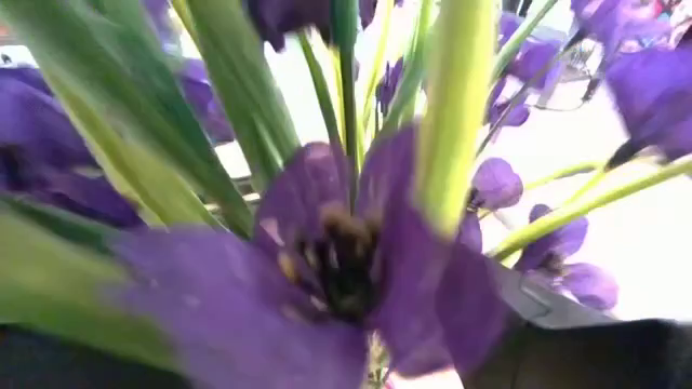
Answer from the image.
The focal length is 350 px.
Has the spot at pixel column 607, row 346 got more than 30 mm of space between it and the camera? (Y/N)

Y

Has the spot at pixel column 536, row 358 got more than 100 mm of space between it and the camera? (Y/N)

N

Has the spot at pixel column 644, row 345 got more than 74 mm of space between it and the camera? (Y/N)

N

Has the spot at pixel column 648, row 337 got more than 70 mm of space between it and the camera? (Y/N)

N

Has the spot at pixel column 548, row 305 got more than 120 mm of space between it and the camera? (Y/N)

N

